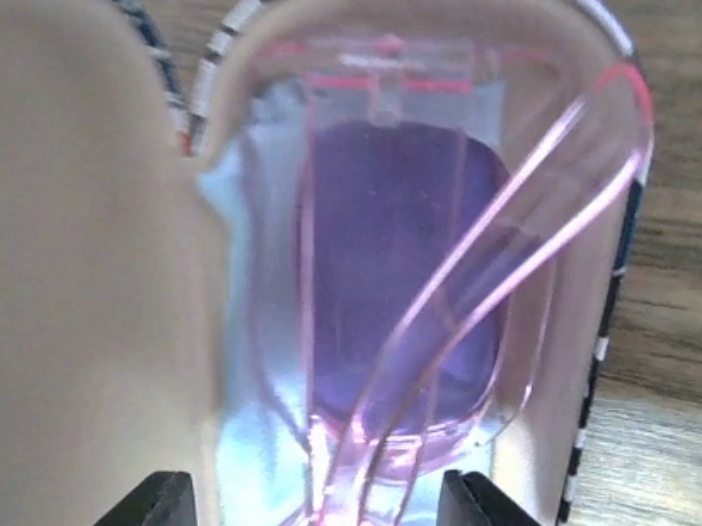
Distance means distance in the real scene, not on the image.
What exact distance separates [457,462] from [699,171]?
2.20 inches

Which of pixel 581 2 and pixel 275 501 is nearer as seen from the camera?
pixel 581 2

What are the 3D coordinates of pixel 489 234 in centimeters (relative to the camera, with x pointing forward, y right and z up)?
(9.6, 2.0, 0.4)

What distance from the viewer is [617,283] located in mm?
95

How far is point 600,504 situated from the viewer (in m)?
0.114

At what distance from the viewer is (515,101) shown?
0.090 m

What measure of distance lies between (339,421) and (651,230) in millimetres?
56

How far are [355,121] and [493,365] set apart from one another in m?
0.042

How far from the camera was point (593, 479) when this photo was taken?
0.113m

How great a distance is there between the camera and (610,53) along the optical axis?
0.085m

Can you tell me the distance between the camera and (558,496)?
10.8 centimetres

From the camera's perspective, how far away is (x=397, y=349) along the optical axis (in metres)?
0.104

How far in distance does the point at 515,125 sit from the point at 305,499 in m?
0.071

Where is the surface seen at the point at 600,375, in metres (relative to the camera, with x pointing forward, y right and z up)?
(0.107, 0.039, -0.018)

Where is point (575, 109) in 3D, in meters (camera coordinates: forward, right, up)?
(0.089, 0.029, 0.020)

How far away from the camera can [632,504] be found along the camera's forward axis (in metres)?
0.112

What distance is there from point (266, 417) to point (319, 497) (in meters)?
0.017

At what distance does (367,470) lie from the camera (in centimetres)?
11.1

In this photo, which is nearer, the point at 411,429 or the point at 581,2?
the point at 581,2

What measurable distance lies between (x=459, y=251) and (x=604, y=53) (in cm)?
3.2
